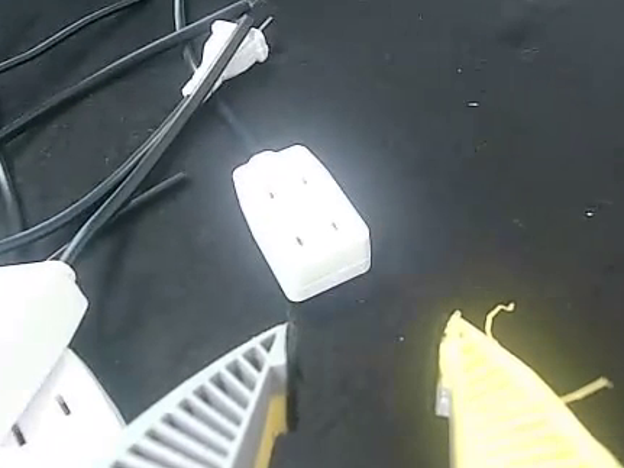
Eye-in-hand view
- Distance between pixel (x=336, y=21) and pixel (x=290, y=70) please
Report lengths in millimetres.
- 39 millimetres.
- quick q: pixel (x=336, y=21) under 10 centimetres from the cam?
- Nope.
